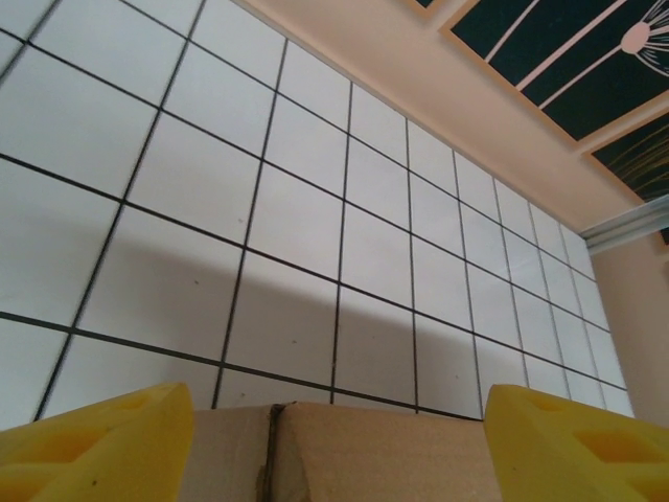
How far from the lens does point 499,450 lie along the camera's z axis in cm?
8.9

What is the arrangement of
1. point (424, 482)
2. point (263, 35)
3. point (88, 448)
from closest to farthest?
point (88, 448) < point (424, 482) < point (263, 35)

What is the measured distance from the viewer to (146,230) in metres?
0.307

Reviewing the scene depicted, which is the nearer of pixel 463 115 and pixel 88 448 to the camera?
pixel 88 448

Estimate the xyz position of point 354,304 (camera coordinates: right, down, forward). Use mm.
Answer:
(22, 50, 401)

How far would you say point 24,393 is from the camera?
0.754ft

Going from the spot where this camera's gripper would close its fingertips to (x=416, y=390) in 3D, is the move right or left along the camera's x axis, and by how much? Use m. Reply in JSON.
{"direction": "right", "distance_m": 0.081}

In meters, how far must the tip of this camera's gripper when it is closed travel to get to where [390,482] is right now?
0.067

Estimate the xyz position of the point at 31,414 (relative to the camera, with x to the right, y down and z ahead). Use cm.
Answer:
(-16.8, 9.0, 22.8)

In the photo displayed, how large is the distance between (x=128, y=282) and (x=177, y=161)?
115 millimetres

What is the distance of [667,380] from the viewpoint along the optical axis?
0.684 meters

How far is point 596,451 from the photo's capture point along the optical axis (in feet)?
0.234

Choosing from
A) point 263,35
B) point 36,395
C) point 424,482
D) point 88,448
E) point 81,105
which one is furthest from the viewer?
point 263,35

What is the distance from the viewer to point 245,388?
1.001 feet

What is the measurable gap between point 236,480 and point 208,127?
1.024ft

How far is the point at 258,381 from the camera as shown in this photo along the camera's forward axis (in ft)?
1.030

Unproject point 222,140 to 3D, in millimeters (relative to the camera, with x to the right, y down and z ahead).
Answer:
(-102, -104, 382)

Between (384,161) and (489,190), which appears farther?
(489,190)

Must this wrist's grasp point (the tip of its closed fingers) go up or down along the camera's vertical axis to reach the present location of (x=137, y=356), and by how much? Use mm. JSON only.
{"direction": "down", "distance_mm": 34}

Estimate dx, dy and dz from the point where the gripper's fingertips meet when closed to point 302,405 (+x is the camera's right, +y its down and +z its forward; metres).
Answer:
(-0.012, 0.020, 0.055)

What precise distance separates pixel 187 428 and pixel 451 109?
0.628 metres

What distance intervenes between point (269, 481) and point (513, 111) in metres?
0.638

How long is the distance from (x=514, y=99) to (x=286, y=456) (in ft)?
2.038

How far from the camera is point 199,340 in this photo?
0.981 feet

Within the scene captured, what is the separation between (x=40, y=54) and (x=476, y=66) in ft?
1.639

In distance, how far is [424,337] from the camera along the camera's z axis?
441 mm

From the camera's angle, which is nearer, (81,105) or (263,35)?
(81,105)
